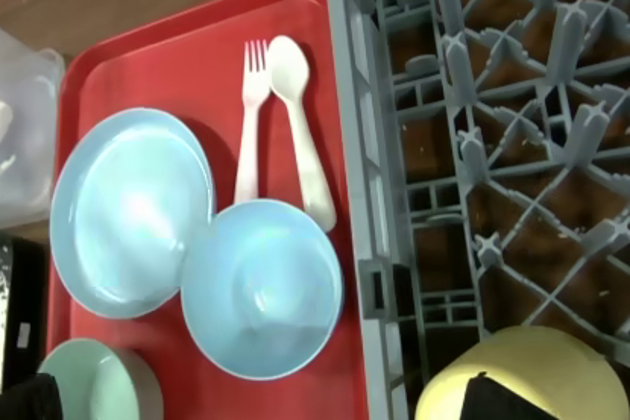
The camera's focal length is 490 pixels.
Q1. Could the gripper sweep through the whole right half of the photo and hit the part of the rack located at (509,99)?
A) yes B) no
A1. A

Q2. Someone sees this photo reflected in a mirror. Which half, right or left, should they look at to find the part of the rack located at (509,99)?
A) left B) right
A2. A

